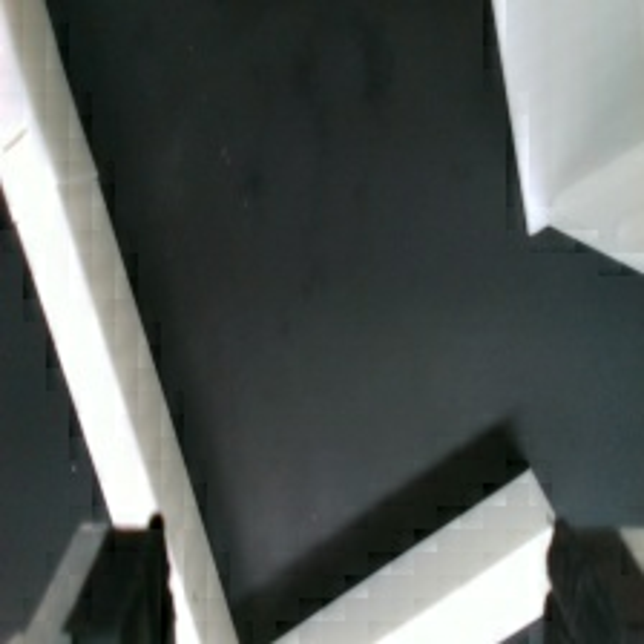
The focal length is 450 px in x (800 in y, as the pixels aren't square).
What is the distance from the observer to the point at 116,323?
19.7 cm

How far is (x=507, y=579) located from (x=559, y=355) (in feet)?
0.21

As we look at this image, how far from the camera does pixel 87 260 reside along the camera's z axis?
0.19 meters

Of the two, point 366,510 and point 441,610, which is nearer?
point 441,610

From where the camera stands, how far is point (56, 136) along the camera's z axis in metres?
0.19

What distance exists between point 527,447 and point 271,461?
0.12 metres

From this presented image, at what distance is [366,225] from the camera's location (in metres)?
0.20

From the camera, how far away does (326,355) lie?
212 millimetres

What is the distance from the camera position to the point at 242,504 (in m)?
0.22

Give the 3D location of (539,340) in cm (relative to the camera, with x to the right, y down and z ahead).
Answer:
(9.6, 0.6, 20.7)

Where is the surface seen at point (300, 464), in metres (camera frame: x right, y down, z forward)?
(-0.013, 0.040, 0.219)

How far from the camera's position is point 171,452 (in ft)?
0.70

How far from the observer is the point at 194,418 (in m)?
0.22

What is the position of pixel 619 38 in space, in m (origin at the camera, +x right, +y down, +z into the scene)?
(0.122, -0.065, 0.189)

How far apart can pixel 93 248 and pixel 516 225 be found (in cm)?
18.3

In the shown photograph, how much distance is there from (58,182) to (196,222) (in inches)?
2.14

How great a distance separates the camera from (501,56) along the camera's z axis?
0.631 feet

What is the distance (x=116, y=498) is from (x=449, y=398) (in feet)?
0.49

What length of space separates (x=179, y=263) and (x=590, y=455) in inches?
7.78

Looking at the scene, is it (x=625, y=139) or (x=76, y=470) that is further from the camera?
(x=76, y=470)
